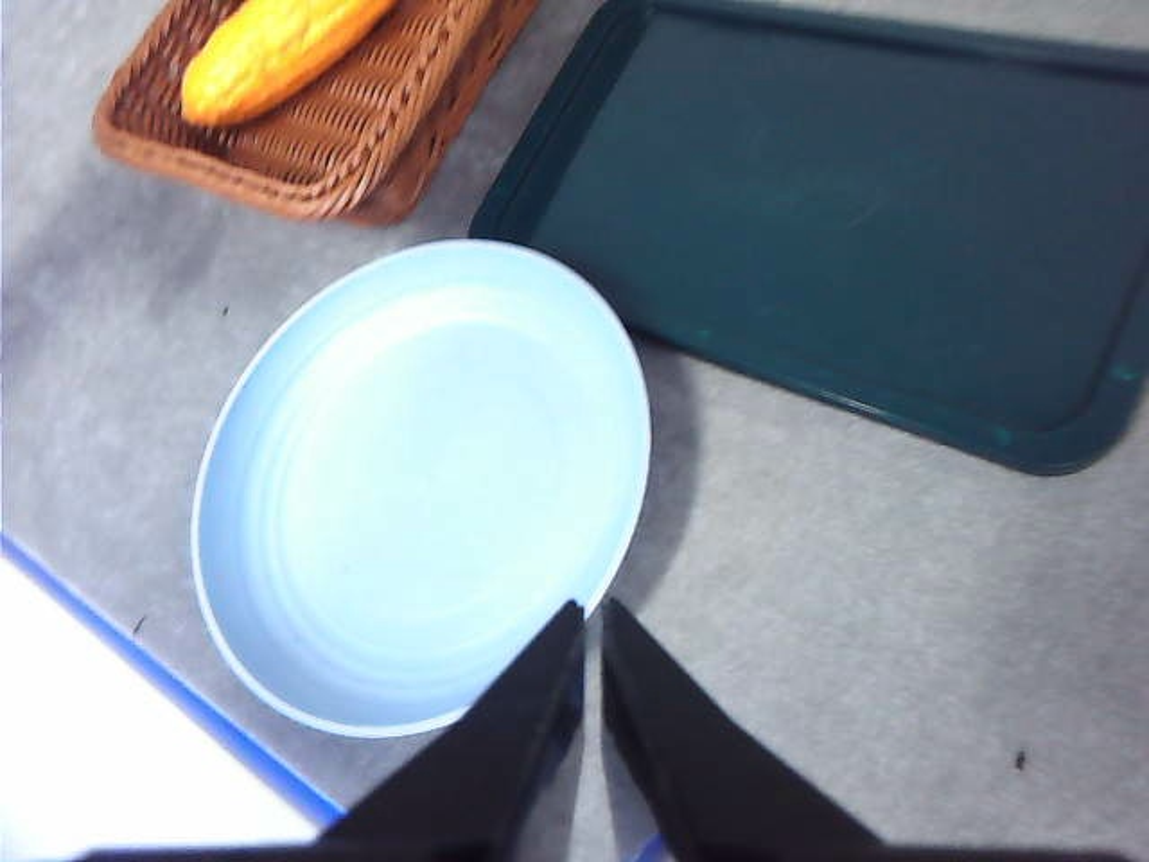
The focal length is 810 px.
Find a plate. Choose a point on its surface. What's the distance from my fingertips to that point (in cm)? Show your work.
Where the fingertips would meet: at (595, 622), depth ≈ 12.3 cm
Plate: at (422, 487), depth ≈ 33.4 cm
Forward = object depth − fingertip depth = 33.4 − 12.3 = 21.1 cm
Right of the fingertips ≈ -7.0 cm
Down from the fingertips ≈ -0.5 cm
Straight-line distance = √(forward² + right² + down²) = √(21.1² + (-7.0)² + (-0.5)²) = 22.2 cm
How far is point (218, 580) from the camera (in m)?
0.329
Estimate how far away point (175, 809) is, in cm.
31.9
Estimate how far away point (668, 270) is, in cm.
32.9
